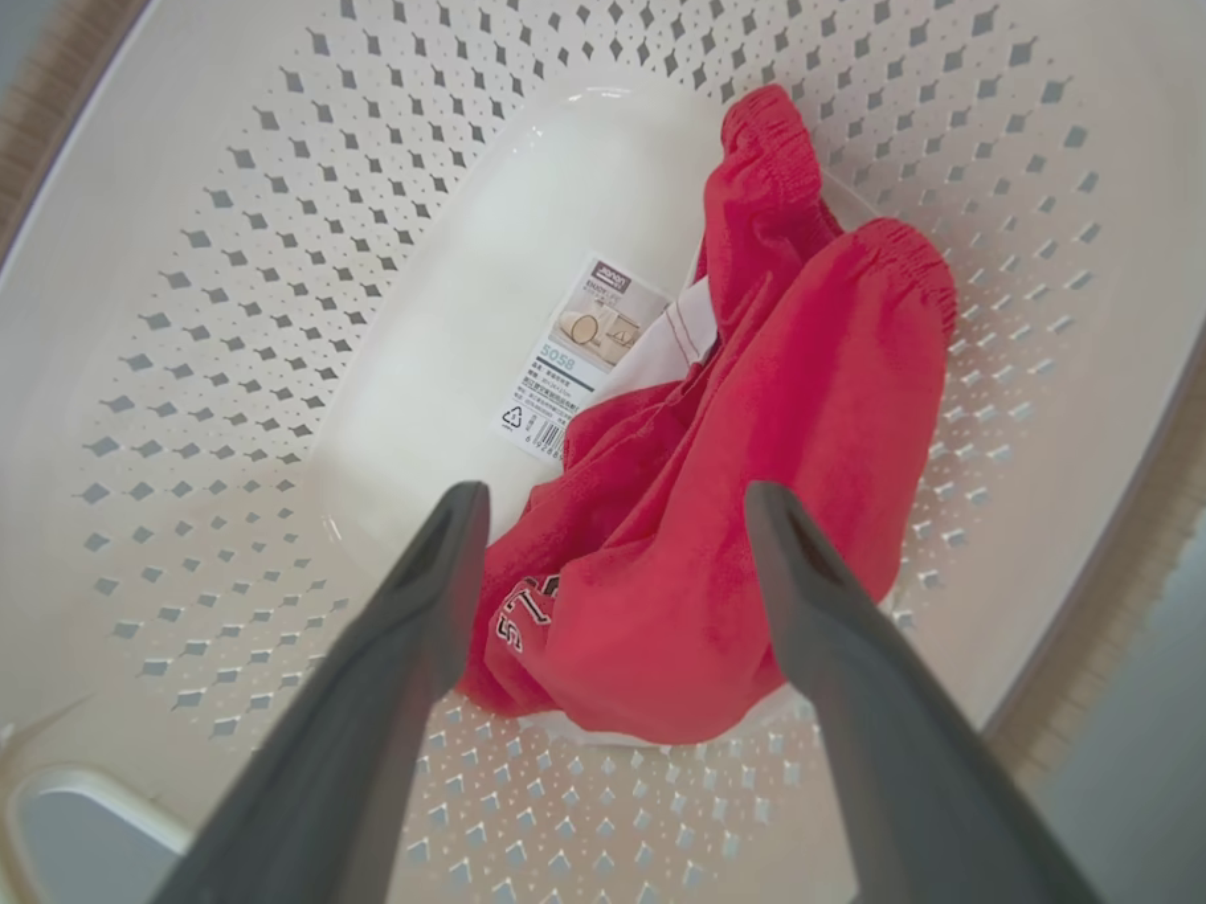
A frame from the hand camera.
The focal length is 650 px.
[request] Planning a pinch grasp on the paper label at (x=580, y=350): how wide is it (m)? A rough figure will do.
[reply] 0.03
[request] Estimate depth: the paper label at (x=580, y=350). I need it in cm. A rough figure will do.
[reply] 28
